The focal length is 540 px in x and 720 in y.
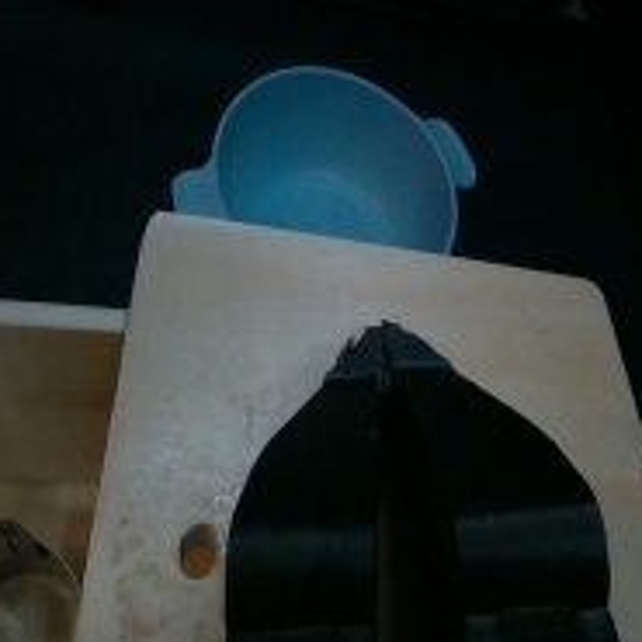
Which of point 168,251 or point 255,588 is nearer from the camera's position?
point 255,588

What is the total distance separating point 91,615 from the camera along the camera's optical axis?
103 mm

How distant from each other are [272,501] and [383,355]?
56mm

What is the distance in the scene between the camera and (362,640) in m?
0.071

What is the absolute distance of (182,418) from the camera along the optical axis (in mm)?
123

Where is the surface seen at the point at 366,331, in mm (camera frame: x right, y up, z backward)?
(12, -2, -141)

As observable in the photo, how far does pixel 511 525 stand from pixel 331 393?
0.045 meters

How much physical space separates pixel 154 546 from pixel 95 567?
0.43 inches

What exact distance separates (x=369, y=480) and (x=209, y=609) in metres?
0.045

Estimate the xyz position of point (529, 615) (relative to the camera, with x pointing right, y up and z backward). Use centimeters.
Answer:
(2.7, -2.9, -7.0)

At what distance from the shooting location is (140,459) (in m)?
0.118

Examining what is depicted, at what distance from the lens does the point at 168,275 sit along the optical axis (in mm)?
139

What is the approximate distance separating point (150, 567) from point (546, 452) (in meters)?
0.076

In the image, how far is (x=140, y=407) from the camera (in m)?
0.123

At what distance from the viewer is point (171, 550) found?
11.1 cm

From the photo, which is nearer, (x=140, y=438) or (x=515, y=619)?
(x=515, y=619)

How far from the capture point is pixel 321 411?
0.334ft

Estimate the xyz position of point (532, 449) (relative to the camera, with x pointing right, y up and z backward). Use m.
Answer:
(0.033, -0.015, -0.084)

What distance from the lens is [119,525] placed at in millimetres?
111

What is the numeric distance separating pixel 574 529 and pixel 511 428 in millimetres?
21
